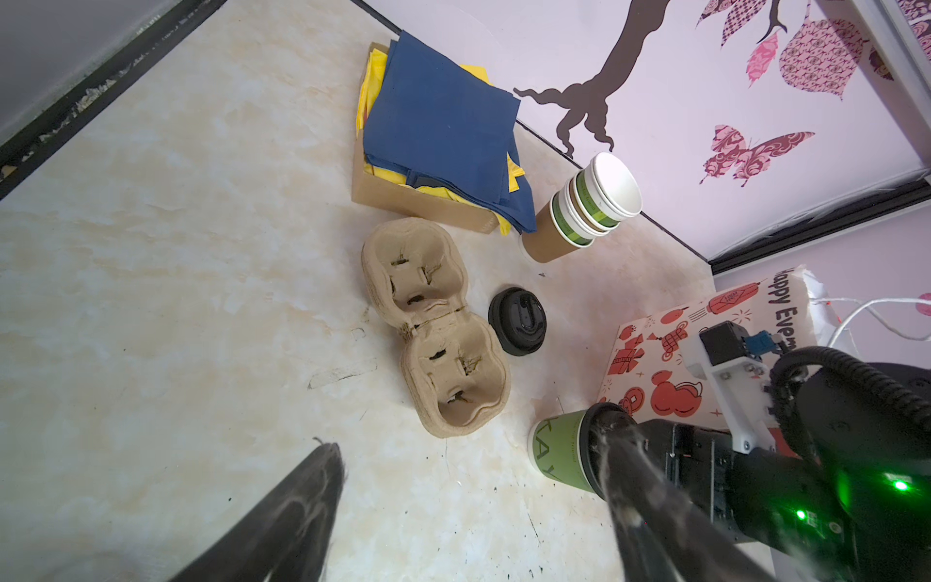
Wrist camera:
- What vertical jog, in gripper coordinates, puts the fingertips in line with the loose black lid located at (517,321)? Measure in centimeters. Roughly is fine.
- 16 cm down
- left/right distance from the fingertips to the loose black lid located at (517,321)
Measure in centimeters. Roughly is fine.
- 7 cm to the right
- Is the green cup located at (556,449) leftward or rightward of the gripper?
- right
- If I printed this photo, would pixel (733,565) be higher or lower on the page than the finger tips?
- lower
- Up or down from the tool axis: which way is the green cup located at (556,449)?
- down
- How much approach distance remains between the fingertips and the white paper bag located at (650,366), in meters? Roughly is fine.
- 0.28 m
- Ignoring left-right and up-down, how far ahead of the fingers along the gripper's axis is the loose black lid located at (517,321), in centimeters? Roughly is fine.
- 30 cm
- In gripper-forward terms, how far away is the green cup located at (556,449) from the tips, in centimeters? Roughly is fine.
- 18 cm
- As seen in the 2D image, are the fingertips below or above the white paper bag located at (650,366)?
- below
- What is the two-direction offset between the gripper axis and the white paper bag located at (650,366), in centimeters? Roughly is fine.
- 25 cm to the right, 21 cm down
